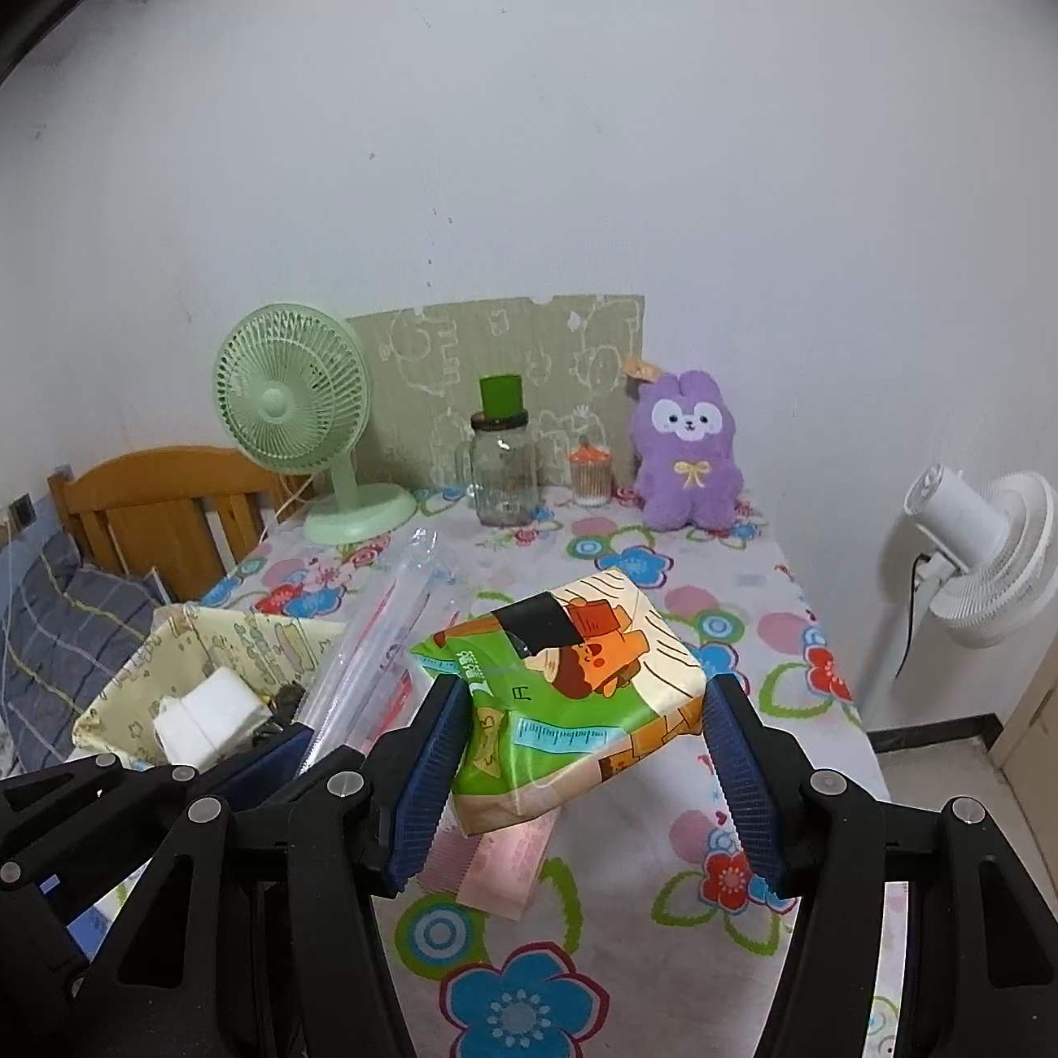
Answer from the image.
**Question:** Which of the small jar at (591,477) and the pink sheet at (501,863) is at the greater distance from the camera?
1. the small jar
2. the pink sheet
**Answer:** 1.

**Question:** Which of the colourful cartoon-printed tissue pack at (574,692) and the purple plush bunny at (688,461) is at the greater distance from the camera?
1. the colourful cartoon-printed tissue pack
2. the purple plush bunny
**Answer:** 2.

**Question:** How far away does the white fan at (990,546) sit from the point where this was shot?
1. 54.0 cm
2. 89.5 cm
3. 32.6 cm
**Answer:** 1.

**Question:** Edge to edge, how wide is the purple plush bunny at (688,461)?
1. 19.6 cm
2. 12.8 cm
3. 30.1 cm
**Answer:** 2.

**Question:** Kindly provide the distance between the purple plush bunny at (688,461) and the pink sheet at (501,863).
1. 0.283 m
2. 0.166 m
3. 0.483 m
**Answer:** 3.

